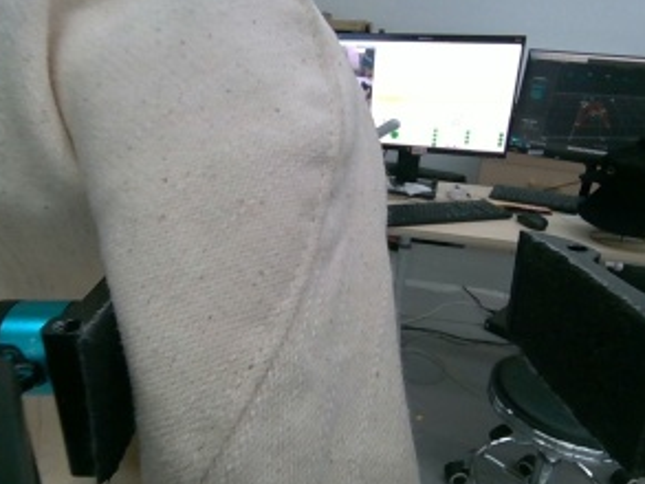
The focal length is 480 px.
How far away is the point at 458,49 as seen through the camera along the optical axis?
1.49 m

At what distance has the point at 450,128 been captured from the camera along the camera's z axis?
5.124 ft

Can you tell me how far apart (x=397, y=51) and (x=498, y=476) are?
1.28 metres

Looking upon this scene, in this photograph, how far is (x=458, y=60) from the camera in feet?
4.91

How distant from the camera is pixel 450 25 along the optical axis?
92.90 inches

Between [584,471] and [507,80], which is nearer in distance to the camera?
[584,471]

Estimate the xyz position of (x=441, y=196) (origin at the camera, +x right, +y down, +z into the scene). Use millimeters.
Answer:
(388, -148, 1603)

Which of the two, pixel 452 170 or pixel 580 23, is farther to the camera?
pixel 580 23

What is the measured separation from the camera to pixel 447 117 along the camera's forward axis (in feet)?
5.09

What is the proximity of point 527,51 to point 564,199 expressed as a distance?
48.6 centimetres

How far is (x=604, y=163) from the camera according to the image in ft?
4.19

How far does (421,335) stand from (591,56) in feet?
3.82

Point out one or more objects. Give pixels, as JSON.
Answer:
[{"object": "cream cloth hat", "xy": [190, 245]}]

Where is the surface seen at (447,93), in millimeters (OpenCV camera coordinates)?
(392, -468, 1532)

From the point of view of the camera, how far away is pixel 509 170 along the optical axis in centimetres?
180.1

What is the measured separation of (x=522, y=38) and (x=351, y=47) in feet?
1.69

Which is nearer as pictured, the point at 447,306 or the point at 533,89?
the point at 533,89

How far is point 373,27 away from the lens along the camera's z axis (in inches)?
96.39
